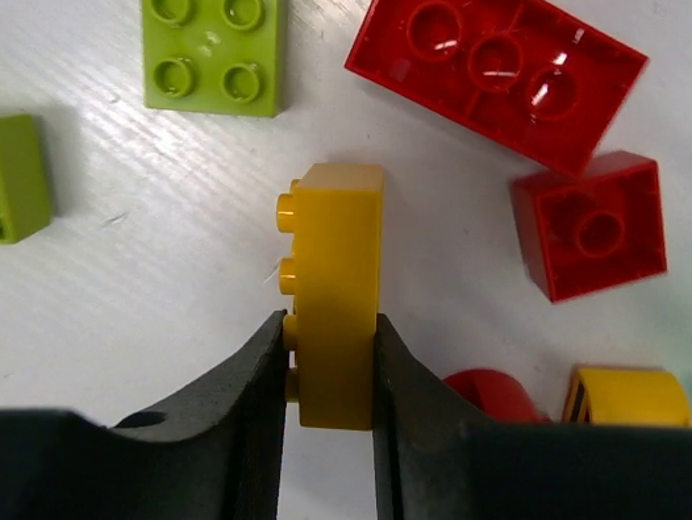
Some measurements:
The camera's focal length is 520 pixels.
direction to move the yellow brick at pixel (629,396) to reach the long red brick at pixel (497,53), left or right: left
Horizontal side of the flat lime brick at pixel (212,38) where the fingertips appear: right
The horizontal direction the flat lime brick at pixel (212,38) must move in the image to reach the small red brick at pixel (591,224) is right.
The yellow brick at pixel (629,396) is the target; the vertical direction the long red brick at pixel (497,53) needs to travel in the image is down.
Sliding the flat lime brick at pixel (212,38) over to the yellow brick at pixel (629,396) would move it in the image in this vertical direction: down.
